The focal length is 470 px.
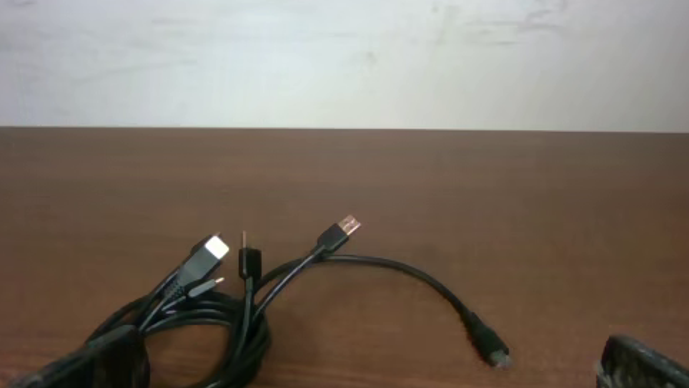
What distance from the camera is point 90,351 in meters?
0.082

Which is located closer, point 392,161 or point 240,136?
point 392,161

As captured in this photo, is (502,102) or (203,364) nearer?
(203,364)

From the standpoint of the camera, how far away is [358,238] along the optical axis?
0.417 metres

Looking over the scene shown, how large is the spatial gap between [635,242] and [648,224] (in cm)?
3.8

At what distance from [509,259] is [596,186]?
0.165 meters

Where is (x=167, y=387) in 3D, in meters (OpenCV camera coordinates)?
(-0.109, 0.120, 0.296)

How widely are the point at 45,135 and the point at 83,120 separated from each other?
54mm

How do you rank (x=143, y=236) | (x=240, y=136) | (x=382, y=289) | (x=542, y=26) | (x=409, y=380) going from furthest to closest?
(x=240, y=136) > (x=542, y=26) > (x=143, y=236) > (x=382, y=289) > (x=409, y=380)

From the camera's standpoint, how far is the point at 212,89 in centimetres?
64.1

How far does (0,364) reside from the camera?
1.061ft

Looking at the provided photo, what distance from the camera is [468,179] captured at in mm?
496

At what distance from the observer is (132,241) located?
43.9cm

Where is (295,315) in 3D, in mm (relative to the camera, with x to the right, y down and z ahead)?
(-35, 88, 341)

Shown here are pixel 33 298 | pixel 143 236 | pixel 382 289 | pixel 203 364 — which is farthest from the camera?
pixel 143 236

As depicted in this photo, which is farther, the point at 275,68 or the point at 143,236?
the point at 275,68

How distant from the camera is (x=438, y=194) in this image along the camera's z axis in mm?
474

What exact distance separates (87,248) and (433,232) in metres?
0.314

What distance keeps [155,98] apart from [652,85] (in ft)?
2.133

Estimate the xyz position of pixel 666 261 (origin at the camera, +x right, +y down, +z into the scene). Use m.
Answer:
(0.262, 0.055, 0.357)

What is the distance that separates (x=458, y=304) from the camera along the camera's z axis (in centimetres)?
33.1

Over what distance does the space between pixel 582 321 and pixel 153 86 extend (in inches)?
23.45

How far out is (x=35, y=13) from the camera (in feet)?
2.068
